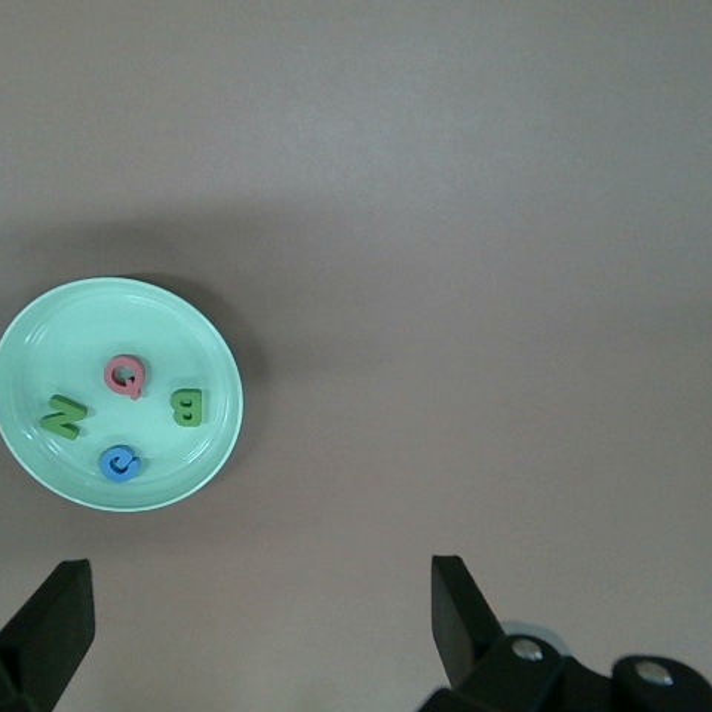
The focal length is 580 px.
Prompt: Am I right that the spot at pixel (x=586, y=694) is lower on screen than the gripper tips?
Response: Yes.

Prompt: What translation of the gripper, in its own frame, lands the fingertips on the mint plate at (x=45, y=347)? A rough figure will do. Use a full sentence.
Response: The displacement from the fingertips to the mint plate at (x=45, y=347) in the end-effector frame is 0.19m left, 0.03m up and 0.30m forward.

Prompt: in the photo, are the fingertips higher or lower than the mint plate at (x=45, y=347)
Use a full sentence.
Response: In the photo, the fingertips appear lower than the mint plate at (x=45, y=347).

